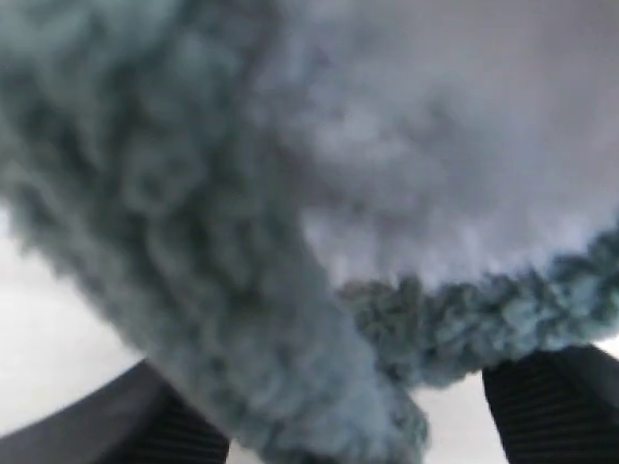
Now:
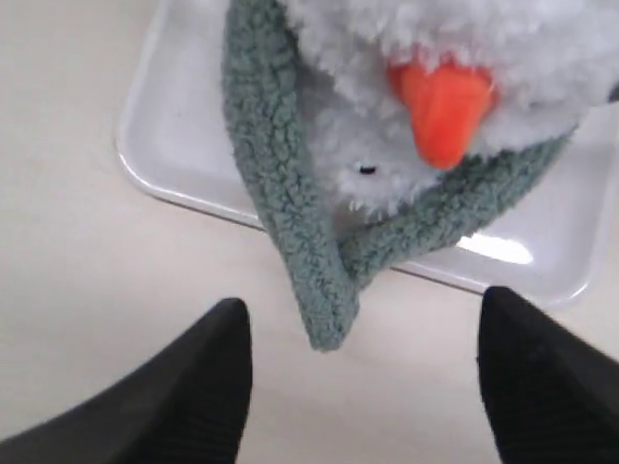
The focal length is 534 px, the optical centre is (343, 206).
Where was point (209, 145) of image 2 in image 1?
out of view
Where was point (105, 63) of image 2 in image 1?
out of view
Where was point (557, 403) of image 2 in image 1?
on the gripper
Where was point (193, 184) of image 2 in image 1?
out of view
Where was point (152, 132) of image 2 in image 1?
out of view
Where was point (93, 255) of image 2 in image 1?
out of view
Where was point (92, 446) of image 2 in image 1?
on the gripper
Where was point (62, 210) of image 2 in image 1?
out of view
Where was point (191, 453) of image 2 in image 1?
on the gripper
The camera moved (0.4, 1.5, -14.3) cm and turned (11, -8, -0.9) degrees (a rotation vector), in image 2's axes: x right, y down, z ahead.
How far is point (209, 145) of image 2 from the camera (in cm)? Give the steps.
In image 1: out of view, so can't triangulate
Depth ~ 29.2 cm
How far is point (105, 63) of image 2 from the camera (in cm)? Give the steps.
In image 1: out of view, so can't triangulate
Depth ~ 29.4 cm
